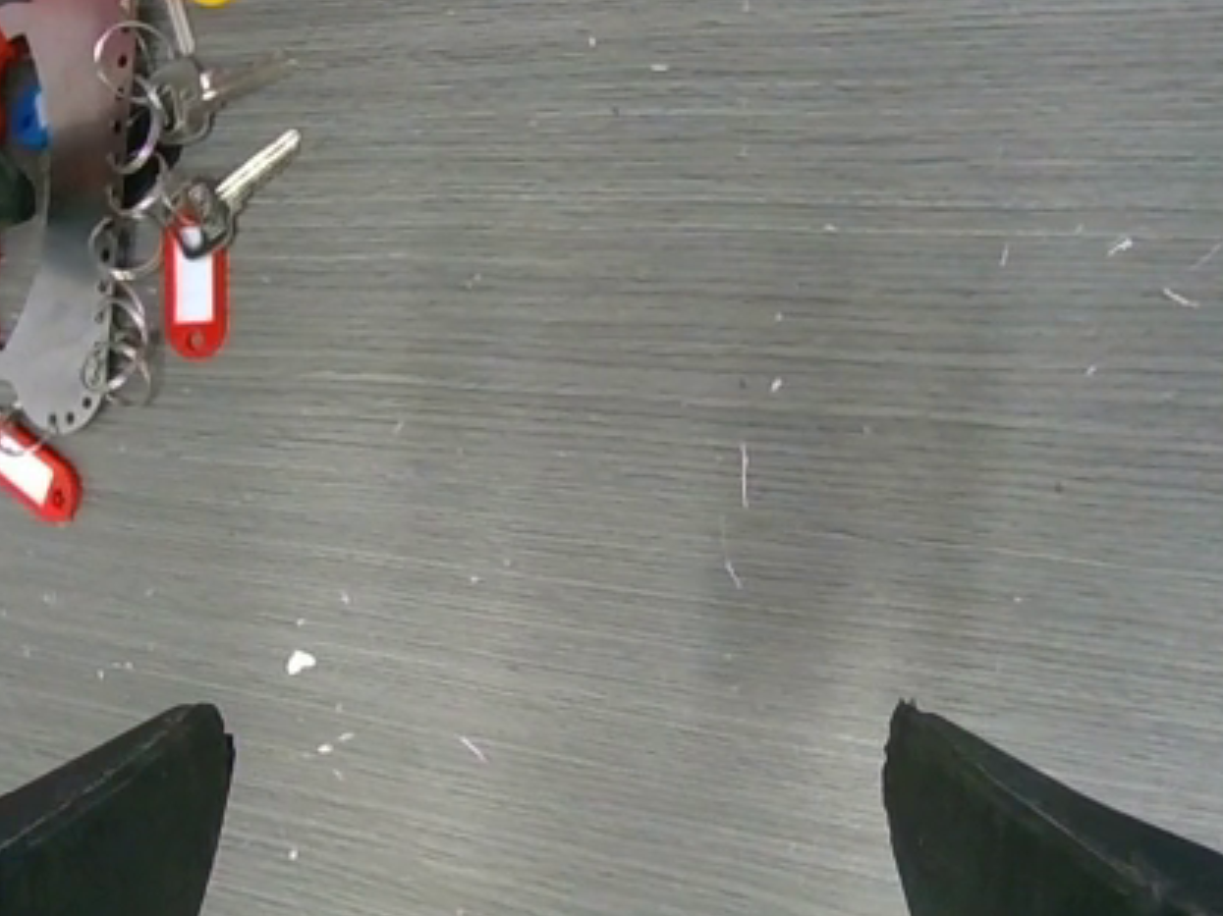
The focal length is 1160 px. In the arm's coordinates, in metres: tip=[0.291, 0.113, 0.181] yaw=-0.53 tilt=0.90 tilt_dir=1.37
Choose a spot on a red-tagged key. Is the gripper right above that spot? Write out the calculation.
Red-tagged key: at (25, 463)
Spot straight below the gripper: (800, 641)
Error right in the picture ≈ -0.265 m
Error up in the picture ≈ 0.053 m
Picture right, in the arm's axes = (cos(yaw), sin(yaw)) = (cos(-0.53), sin(-0.53)) = (0.863, -0.506)
Picture up, in the arm's axes = (-sin(yaw), cos(yaw)) = (0.506, 0.863)
Move = error right · picture right + error up · picture up = -0.265 · (0.863, -0.506) + 0.053 · (0.506, 0.863) = (-0.202, 0.180) m
Goal = tip + move = (0.291, 0.113) + (-0.202, 0.180) = (0.089, 0.293) m
Length of the move = √((-0.202)² + 0.180²) = 0.271 m
Lined up (within 0.02 m)? 0.271 ≥ 0.02, so no
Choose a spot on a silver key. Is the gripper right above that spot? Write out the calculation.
Silver key: at (207, 204)
Spot straight below the gripper: (800, 641)
Error right in the picture ≈ -0.184 m
Error up in the picture ≈ 0.131 m
Picture right, in the arm's axes = (cos(yaw), sin(yaw)) = (cos(-0.53), sin(-0.53)) = (0.863, -0.506)
Picture up, in the arm's axes = (-sin(yaw), cos(yaw)) = (0.506, 0.863)
Move = error right · picture right + error up · picture up = -0.184 · (0.863, -0.506) + 0.131 · (0.506, 0.863) = (-0.093, 0.206) m
Goal = tip + move = (0.291, 0.113) + (-0.093, 0.206) = (0.198, 0.319) m
Length of the move = √((-0.093)² + 0.206²) = 0.226 m
Lined up (within 0.02 m)? 0.226 ≥ 0.02, so no
